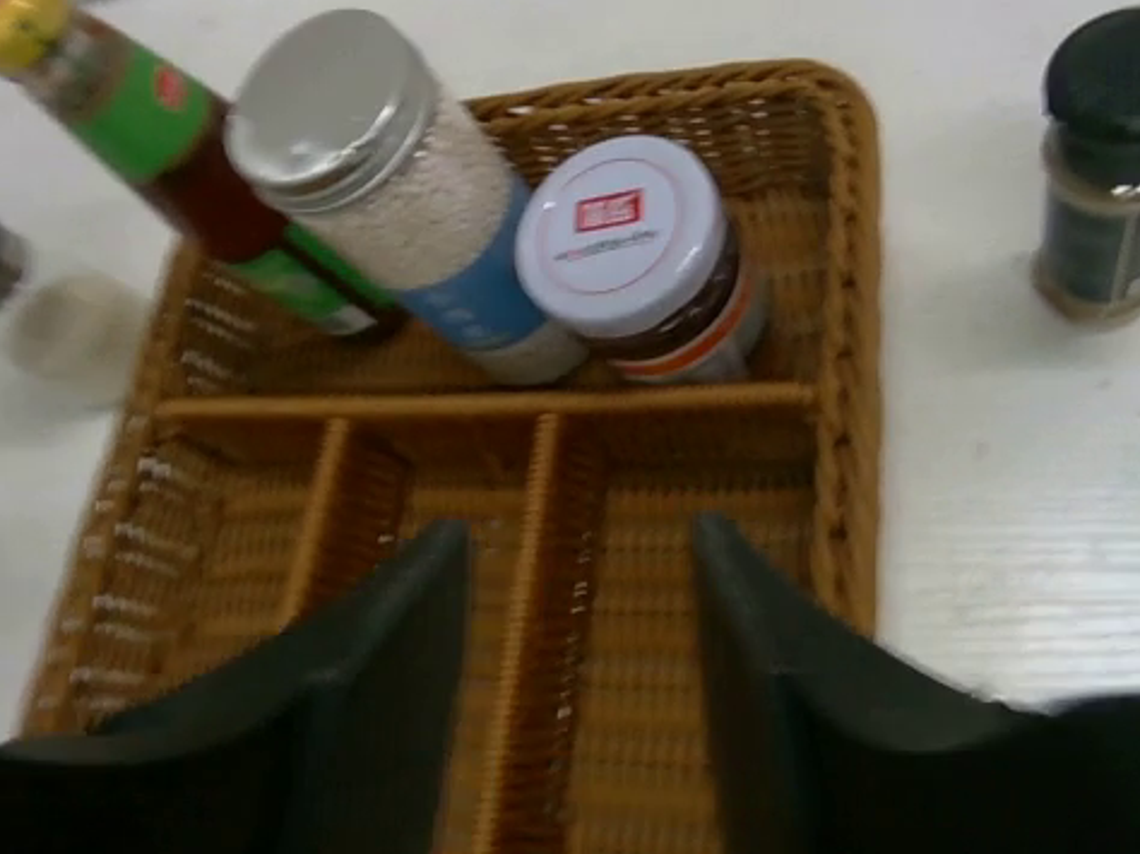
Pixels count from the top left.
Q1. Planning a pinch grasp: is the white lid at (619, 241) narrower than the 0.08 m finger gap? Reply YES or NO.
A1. YES.

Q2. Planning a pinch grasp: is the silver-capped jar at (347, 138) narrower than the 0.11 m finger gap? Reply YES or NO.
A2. YES.

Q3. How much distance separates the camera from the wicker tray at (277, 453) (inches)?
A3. 15.3 in.

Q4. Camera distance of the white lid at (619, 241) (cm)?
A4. 26.8 cm.

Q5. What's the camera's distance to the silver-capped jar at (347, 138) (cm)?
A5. 24.6 cm.

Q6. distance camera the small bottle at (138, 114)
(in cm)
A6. 28.8 cm.

